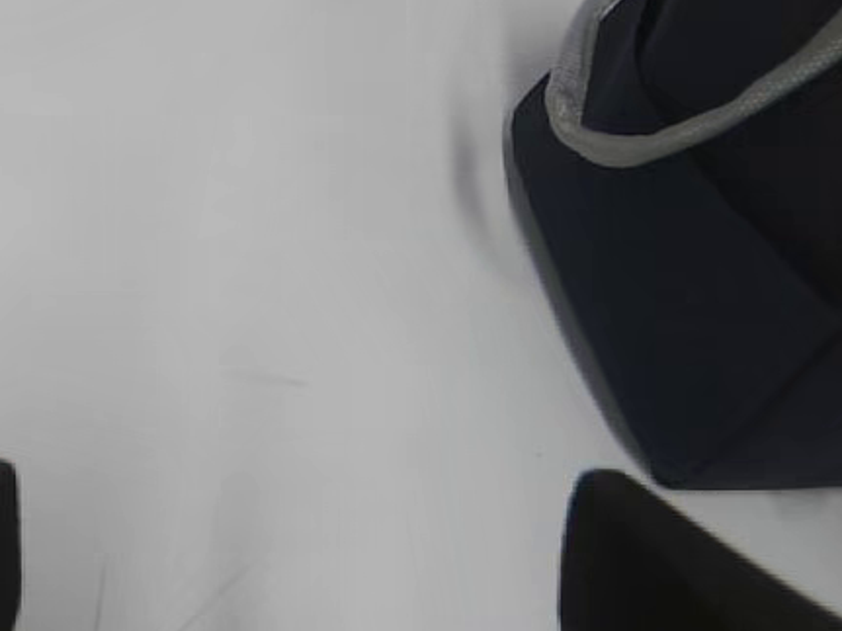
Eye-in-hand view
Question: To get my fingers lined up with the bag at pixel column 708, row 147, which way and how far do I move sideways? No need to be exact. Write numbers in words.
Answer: six inches to the right

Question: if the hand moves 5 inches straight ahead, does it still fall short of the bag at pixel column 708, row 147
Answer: yes

